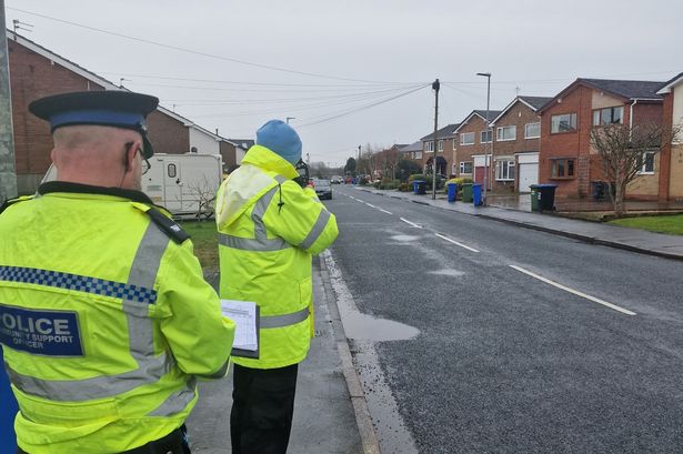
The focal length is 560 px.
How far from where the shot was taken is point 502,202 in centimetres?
3334

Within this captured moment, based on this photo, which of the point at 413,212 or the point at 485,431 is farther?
the point at 413,212

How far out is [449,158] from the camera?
6875 cm

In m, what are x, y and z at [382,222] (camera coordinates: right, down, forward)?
(1.58, -0.17, 21.36)

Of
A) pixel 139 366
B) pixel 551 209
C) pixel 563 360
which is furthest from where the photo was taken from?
pixel 551 209

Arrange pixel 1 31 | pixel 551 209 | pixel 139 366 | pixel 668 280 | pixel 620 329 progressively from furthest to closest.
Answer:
1. pixel 551 209
2. pixel 668 280
3. pixel 620 329
4. pixel 1 31
5. pixel 139 366

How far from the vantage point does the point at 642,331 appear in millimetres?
6758

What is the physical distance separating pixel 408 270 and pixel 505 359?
5.42 m

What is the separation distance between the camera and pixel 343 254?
13594 mm

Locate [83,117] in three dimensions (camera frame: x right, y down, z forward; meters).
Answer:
(-0.82, -0.35, 1.77)

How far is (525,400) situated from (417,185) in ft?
137

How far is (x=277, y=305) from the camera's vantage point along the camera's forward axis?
10.1ft

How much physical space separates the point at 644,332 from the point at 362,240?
9.91m

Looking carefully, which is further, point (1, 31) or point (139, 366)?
point (1, 31)

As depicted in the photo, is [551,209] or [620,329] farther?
[551,209]

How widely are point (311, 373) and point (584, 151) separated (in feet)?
114

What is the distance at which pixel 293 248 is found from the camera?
3.13 m

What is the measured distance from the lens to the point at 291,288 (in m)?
3.11

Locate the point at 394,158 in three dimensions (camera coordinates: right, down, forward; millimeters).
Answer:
(7193, -9291, 74938)

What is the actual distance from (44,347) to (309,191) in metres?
1.85

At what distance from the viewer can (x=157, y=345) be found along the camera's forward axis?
1793 millimetres

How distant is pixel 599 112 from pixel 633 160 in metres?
15.7

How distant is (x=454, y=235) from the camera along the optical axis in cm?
1711
